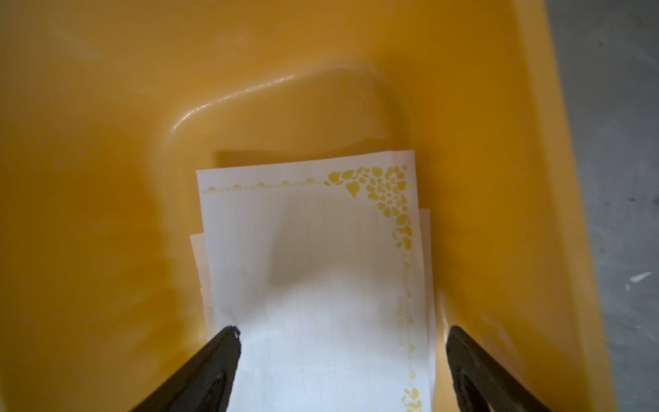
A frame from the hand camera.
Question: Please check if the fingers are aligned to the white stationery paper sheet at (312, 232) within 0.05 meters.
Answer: yes

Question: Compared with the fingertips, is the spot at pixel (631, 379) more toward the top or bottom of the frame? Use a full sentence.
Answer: The spot at pixel (631, 379) is closer to the bottom edge than the fingertips.

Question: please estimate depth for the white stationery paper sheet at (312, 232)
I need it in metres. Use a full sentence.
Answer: From where the picture was taken, the white stationery paper sheet at (312, 232) is about 0.113 meters away.

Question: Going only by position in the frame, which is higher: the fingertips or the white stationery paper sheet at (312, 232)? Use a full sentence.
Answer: The white stationery paper sheet at (312, 232) is higher in the frame.

